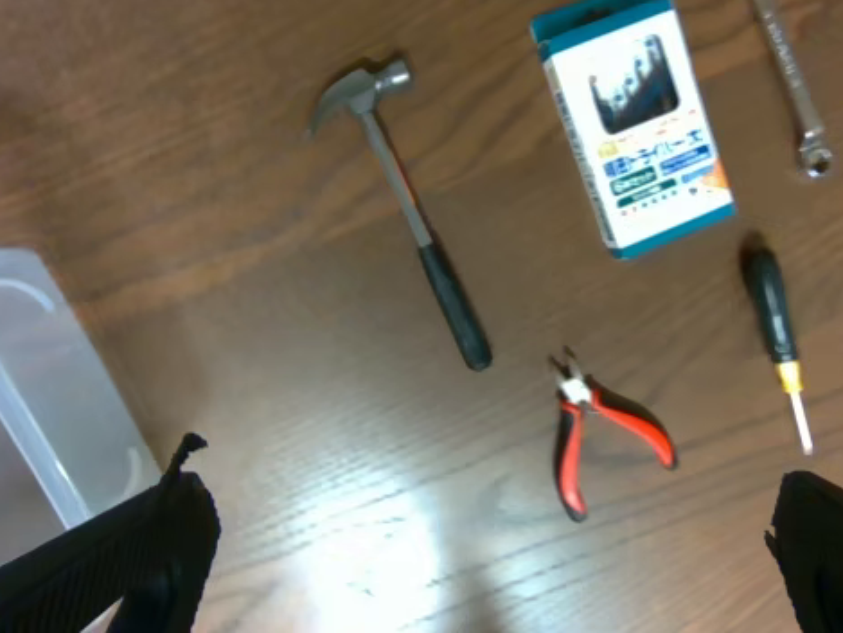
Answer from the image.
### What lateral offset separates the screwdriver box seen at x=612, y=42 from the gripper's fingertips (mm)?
67 millimeters to the right.

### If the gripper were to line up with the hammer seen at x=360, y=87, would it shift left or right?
Left.

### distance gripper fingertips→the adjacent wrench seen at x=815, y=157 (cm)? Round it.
37 centimeters.

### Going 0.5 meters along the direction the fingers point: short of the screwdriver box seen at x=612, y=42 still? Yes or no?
No.

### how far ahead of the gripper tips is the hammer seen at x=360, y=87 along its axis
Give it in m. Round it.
0.26 meters.

